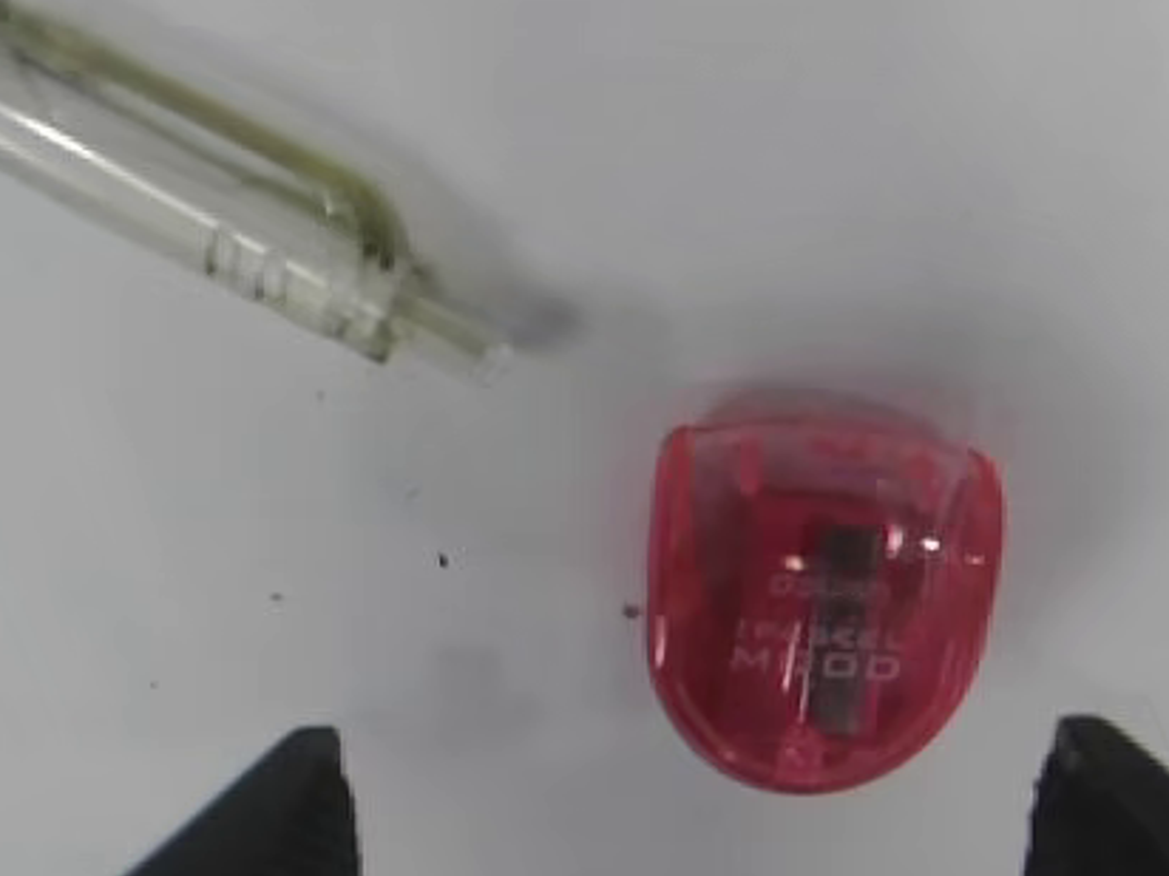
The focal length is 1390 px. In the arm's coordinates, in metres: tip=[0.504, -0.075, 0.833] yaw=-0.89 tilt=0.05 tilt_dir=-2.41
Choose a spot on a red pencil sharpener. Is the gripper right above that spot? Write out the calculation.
Red pencil sharpener: pixel (827, 585)
Spot straight below the gripper: (682, 605)
Error right in the image ≈ 0.015 m
Error up in the image ≈ 0.002 m
Image right, in the arm's axes = (cos(yaw), sin(yaw)) = (cos(-0.89), sin(-0.89)) = (0.629, -0.777)
Image up, in the arm's axes = (-sin(yaw), cos(yaw)) = (0.777, 0.629)
Move = error right × image right + error up × image up = 0.015 × (0.629, -0.777) + 0.002 × (0.777, 0.629) = (0.011, -0.010) m
New position = tip + move = (0.504, -0.075) + (0.011, -0.010) = (0.515, -0.085) m
Distance to move = √(0.011² + (-0.010)²) = 0.015 m
Lined up (within 0.02 m)? 0.015 < 0.02, so yes
